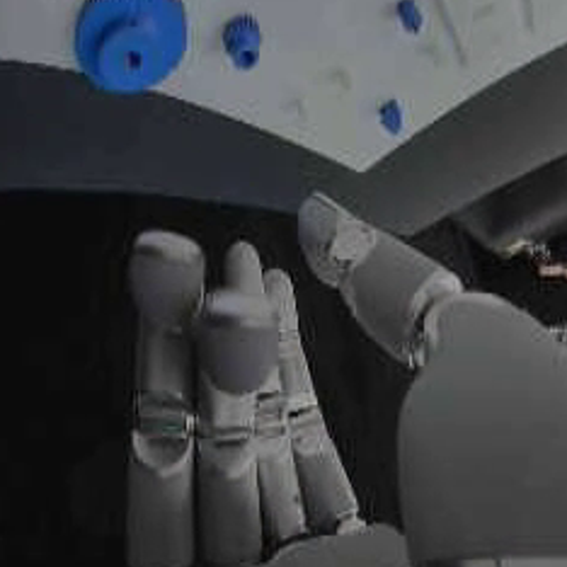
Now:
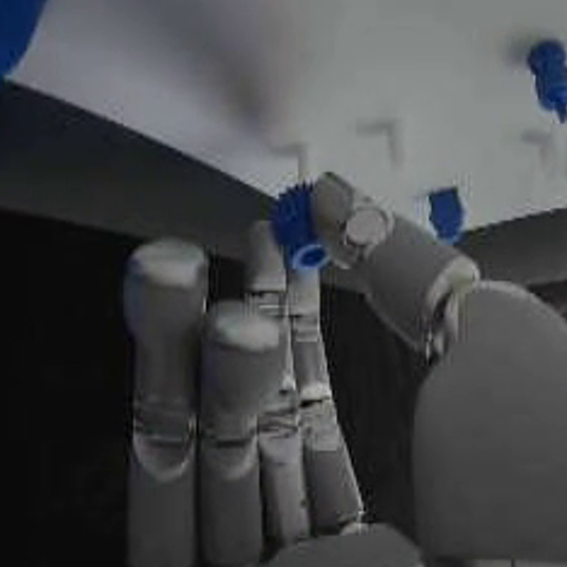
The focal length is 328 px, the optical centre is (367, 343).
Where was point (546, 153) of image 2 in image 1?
[437, 58]
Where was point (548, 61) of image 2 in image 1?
[407, 8]
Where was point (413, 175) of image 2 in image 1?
[361, 96]
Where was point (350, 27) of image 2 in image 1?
[309, 31]
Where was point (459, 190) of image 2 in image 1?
[397, 100]
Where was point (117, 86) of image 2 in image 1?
[202, 85]
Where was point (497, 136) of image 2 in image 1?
[403, 57]
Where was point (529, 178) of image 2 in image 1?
[438, 76]
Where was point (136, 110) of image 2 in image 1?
[210, 96]
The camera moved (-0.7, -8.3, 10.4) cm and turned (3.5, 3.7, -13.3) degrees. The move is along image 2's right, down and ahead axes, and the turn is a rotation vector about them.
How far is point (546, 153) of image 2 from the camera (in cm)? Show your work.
Match in image 1: (437, 58)
Lens distortion: too large to triangulate
Estimated depth ≈ 14.5 cm
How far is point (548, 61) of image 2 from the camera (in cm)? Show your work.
Match in image 1: (407, 8)
Lens distortion: too large to triangulate
Estimated depth ≈ 8.1 cm
